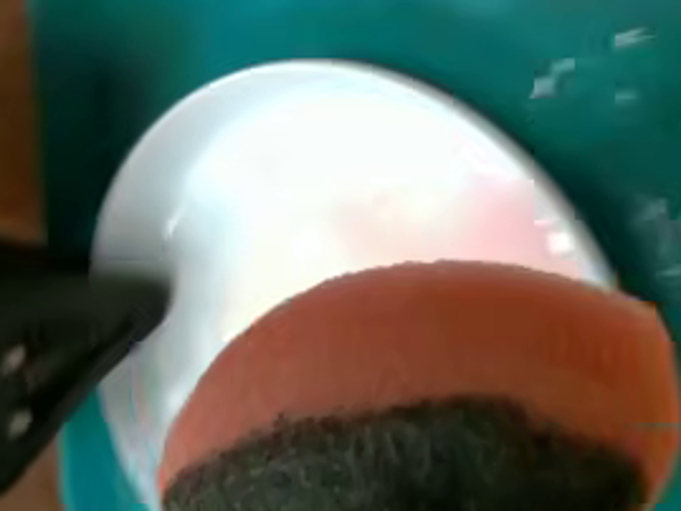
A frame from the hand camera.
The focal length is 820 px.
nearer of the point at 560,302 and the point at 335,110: the point at 560,302
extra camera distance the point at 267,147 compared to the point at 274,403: 16.7 centimeters
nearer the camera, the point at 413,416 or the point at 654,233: the point at 413,416
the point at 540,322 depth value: 8.0 centimeters
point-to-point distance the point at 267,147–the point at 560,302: 17.5 centimeters
